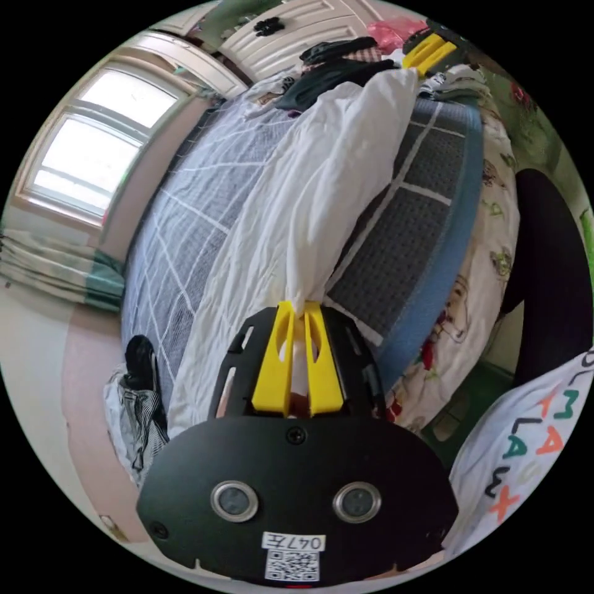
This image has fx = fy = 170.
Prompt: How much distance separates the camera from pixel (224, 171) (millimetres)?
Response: Roughly 404 mm.

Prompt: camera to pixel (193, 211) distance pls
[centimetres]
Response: Maybe 44.1 cm.

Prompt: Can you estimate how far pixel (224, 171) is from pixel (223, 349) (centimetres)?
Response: They're about 50.1 cm apart.

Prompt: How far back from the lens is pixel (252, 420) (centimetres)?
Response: Pixel (252, 420) sits about 5.0 cm away.

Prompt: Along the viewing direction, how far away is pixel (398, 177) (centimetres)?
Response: Roughly 16.6 cm from the viewpoint.

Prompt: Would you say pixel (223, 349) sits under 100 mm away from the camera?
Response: No

